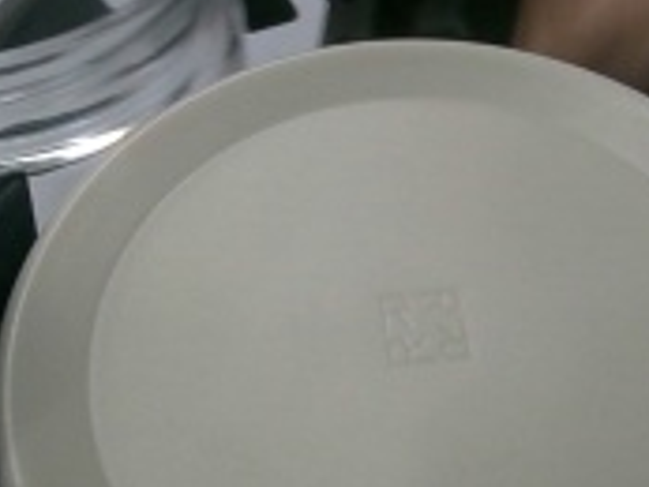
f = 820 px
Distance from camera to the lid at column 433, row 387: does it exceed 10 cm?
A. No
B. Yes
A.
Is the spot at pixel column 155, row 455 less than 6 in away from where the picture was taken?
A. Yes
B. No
A.
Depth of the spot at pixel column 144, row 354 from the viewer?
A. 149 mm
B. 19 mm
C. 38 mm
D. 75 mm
D.
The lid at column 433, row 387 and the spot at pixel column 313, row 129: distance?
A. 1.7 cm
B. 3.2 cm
B.
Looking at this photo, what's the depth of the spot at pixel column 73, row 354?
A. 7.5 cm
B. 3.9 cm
A.
